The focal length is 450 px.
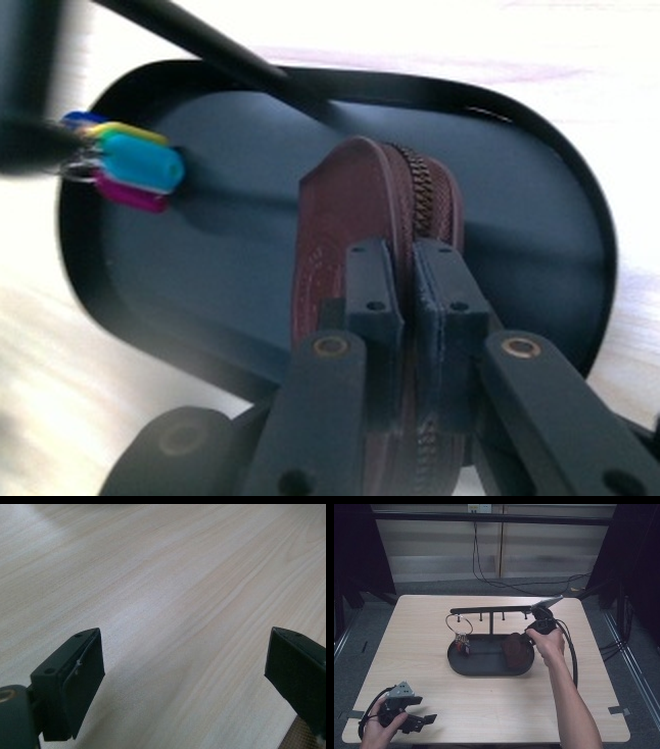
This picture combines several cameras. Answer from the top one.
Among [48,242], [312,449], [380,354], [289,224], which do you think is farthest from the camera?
[48,242]

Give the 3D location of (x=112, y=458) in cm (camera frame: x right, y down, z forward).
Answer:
(-13.4, 12.9, 28.4)

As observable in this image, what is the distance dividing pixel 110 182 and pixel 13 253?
17.2 centimetres

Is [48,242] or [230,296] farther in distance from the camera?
[48,242]

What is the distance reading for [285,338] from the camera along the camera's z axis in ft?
0.76

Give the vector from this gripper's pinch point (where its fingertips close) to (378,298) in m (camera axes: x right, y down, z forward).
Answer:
(-0.007, 0.003, -0.032)

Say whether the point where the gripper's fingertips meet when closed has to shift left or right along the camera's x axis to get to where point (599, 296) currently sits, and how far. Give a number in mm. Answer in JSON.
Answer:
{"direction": "right", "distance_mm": 89}

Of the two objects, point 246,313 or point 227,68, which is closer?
point 227,68

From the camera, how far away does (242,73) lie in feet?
0.59

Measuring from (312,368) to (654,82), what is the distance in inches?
7.18

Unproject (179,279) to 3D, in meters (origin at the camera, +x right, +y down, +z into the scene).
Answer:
(-0.087, 0.019, 0.268)

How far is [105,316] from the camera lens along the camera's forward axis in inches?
10.52

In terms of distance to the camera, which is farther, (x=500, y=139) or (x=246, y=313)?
(x=246, y=313)

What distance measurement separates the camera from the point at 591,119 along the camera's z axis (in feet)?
0.57

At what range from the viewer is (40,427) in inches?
12.51

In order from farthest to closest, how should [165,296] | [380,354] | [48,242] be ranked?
[48,242] → [165,296] → [380,354]

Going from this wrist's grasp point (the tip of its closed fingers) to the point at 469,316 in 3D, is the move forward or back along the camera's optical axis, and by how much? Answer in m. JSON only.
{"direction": "back", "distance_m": 0.039}

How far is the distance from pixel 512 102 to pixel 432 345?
0.413 ft

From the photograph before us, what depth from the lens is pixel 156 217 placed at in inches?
11.03

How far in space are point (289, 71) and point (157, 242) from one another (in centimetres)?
13.7

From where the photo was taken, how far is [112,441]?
28.5 cm

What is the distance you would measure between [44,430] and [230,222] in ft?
0.67

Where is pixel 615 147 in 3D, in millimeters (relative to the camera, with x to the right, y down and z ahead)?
(113, -40, 170)

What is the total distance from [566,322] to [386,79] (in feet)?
0.41

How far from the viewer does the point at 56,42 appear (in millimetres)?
337

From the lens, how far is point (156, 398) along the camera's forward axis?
271 millimetres

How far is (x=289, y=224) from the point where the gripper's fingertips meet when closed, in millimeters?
130
